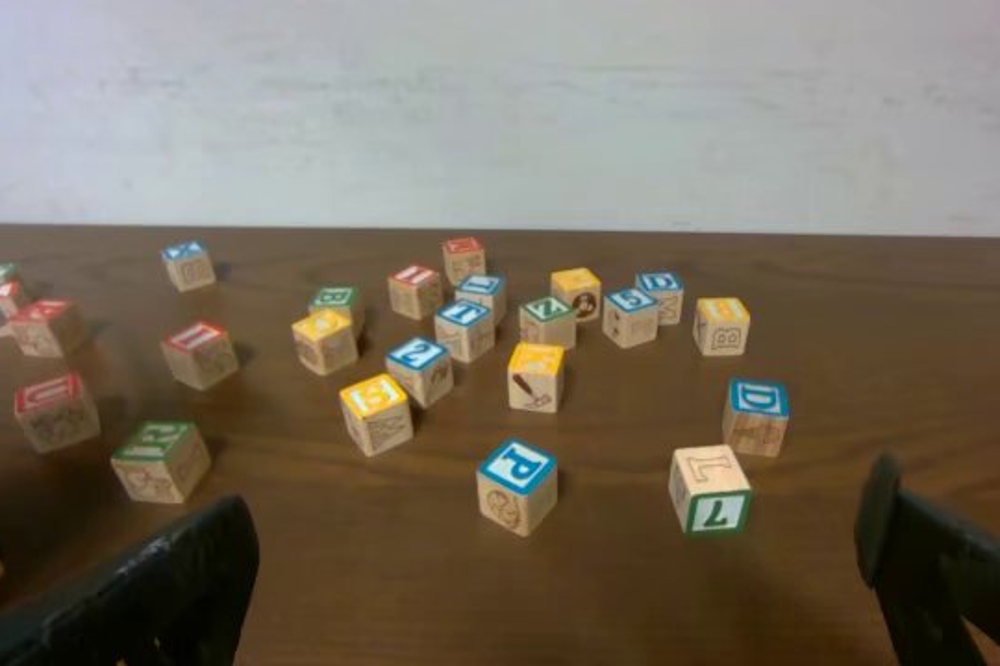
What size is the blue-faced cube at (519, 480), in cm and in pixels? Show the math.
Actual size: about 4.2 cm
Opposite edges: (498, 524), (536, 447)
Size in pixels = sqrt((536 - 498)^2 + (524 - 447)^2) = 86 px
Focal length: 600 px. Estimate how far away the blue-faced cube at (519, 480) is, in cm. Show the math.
Depth = focal length * actual size / size in pixels = 600 * 4.2 / 86 = 29.3 cm
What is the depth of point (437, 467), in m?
0.333
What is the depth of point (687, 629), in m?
0.252
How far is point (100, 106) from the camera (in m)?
0.568
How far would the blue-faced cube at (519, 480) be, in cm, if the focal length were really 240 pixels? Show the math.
Depth = focal length * actual size / size in pixels = 240 * 4.2 / 86 = 11.7 cm
